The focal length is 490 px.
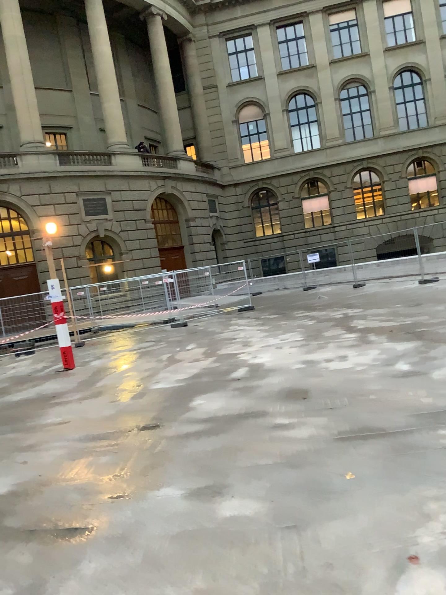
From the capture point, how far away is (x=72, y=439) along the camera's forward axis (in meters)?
5.00

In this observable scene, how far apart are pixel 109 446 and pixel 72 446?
0.43 meters

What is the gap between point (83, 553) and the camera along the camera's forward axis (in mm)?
2770

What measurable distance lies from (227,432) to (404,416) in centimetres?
155

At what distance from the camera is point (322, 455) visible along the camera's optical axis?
11.8 ft

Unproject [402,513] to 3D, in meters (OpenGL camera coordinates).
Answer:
(0.97, -1.20, -2.65)

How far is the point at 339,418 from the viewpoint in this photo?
441cm

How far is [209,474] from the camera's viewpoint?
358cm

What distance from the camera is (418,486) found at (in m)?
2.94

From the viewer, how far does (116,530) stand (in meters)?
2.98

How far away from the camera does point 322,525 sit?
2643 millimetres

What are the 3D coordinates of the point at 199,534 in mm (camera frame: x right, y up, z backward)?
(-124, -1363, -2758)

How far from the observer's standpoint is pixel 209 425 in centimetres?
480

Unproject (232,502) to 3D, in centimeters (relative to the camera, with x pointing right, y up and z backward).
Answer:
(6, -132, -308)
